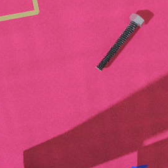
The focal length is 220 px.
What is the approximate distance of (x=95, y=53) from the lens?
0.08 m

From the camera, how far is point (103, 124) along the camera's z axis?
8.4cm

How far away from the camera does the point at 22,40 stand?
0.07 meters

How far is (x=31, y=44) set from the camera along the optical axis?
75 mm

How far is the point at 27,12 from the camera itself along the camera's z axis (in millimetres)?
72
